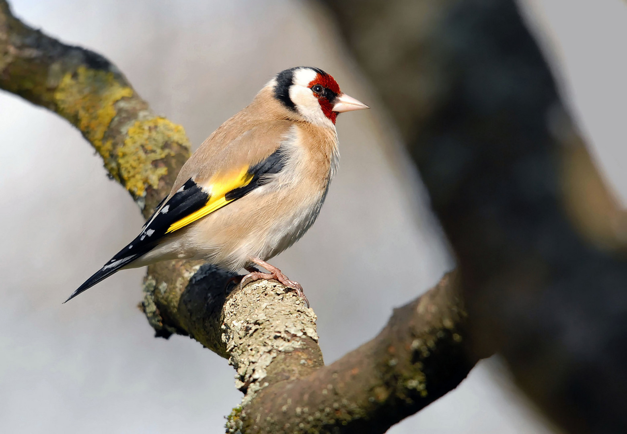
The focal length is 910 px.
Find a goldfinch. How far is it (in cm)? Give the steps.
Position in the image: (249, 184)
Edge pixels: (64, 301), (342, 94)
Span in pixels = sqrt((342 - 64)^2 + (301 - 94)^2) = 347 px
Physical span: about 11.5 cm
Distance = focal length * physical span / span in pixels = 910 * 11.5 / 347 = 30.2 cm
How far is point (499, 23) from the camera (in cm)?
13.9
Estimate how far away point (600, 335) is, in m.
0.139
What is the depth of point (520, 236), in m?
0.141
